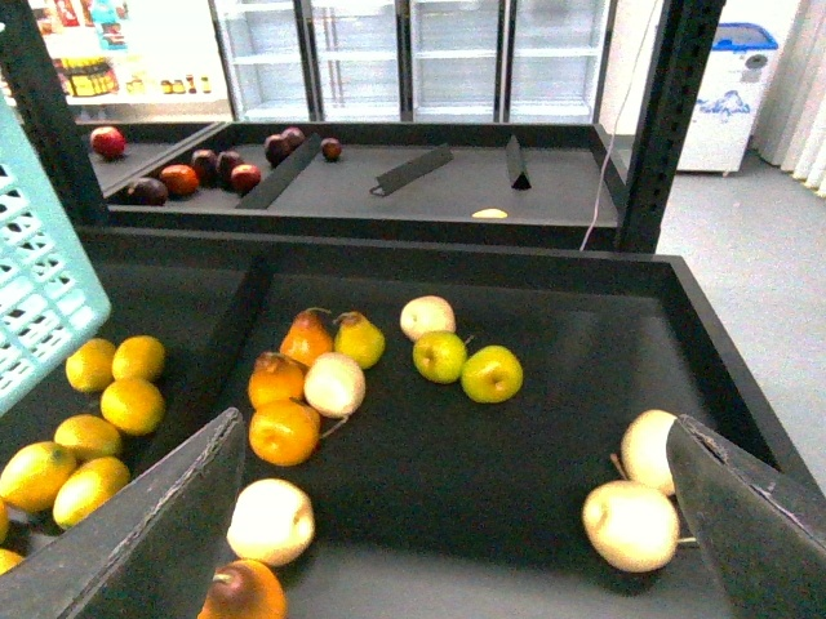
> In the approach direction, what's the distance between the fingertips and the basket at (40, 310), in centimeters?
24.3
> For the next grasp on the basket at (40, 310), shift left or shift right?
left
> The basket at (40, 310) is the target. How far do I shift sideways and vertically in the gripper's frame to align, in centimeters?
left: 27.8; down: 11.1
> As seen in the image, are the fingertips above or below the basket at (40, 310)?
below
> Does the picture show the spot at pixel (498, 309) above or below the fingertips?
above
